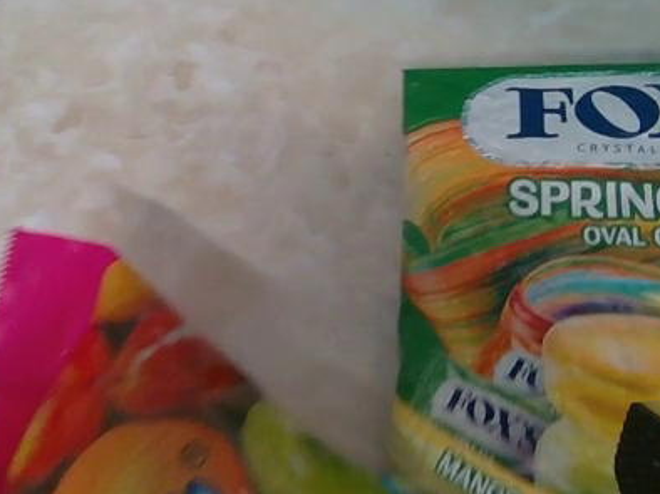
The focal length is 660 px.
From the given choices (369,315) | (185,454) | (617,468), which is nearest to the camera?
(617,468)

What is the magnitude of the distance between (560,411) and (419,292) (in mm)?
45

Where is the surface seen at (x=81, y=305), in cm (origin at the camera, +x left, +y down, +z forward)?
(6.6, 1.6, 17.3)

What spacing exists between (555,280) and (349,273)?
64 millimetres

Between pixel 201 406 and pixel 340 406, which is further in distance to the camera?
pixel 340 406

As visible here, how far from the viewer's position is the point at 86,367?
162 millimetres

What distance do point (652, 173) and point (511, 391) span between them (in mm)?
69

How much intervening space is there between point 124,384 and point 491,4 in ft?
0.58

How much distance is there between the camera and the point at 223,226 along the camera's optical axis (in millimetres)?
223

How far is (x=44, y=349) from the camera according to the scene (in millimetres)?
167

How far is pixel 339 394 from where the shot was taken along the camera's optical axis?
7.80 inches

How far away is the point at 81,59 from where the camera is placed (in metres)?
0.26

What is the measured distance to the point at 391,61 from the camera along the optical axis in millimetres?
232

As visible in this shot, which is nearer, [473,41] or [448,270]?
[448,270]

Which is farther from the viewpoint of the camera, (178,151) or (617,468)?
(178,151)

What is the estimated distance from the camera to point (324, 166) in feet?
0.73

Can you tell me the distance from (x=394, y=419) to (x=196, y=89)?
140 mm

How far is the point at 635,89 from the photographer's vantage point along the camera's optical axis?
0.621ft

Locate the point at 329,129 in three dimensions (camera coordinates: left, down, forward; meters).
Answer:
(0.000, -0.041, 0.228)

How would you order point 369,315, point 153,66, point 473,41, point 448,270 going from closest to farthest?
point 448,270 < point 369,315 < point 473,41 < point 153,66

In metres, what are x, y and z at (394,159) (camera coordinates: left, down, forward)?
(-0.021, -0.029, 0.220)

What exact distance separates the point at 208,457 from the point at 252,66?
0.491ft

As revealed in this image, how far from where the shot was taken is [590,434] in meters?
0.16
